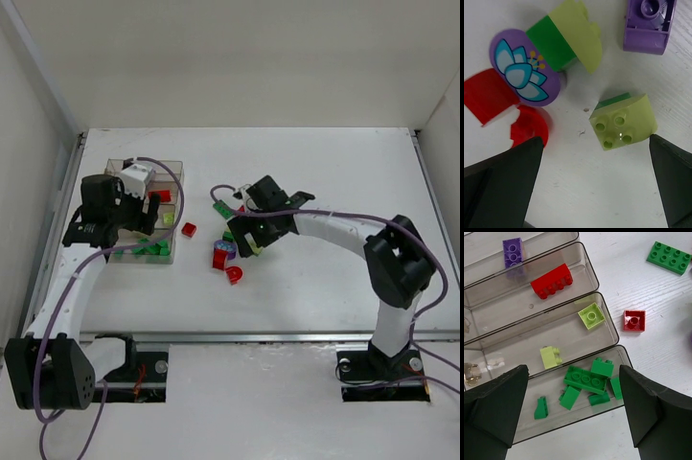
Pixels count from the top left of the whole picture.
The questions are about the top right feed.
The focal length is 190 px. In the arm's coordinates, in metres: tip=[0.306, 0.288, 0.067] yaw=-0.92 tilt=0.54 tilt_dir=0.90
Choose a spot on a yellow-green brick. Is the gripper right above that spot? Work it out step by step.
Yellow-green brick: at (622, 121)
Spot straight below the gripper: (595, 138)
Offset right in the image ≈ 0.021 m
Offset up in the image ≈ 0.016 m
Image right, in the arm's axes = (cos(yaw), sin(yaw)) = (cos(-0.92), sin(-0.92)) = (0.606, -0.796)
Image up, in the arm's axes = (-sin(yaw), cos(yaw)) = (0.796, 0.606)
Move = offset right * image right + offset up * image up = 0.021 * (0.606, -0.796) + 0.016 * (0.796, 0.606) = (0.025, -0.007) m
New position = tip + move = (0.306, 0.288) + (0.025, -0.007) = (0.331, 0.281) m
Distance to move = sqrt(0.025^2 + (-0.007)^2) = 0.026 m
Lined up (within 0.02 m)? 0.026 >= 0.02, so no
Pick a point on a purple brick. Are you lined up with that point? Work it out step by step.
Purple brick: at (649, 24)
Spot straight below the gripper: (595, 138)
Offset right in the image ≈ 0.036 m
Offset up in the image ≈ 0.083 m
Image right, in the arm's axes = (cos(yaw), sin(yaw)) = (cos(-0.92), sin(-0.92)) = (0.606, -0.796)
Image up, in the arm's axes = (-sin(yaw), cos(yaw)) = (0.796, 0.606)
Move = offset right * image right + offset up * image up = 0.036 * (0.606, -0.796) + 0.083 * (0.796, 0.606) = (0.088, 0.022) m
New position = tip + move = (0.306, 0.288) + (0.088, 0.022) = (0.394, 0.310) m
Distance to move = sqrt(0.088^2 + 0.022^2) = 0.091 m
Lined up (within 0.02 m)? 0.091 >= 0.02, so no
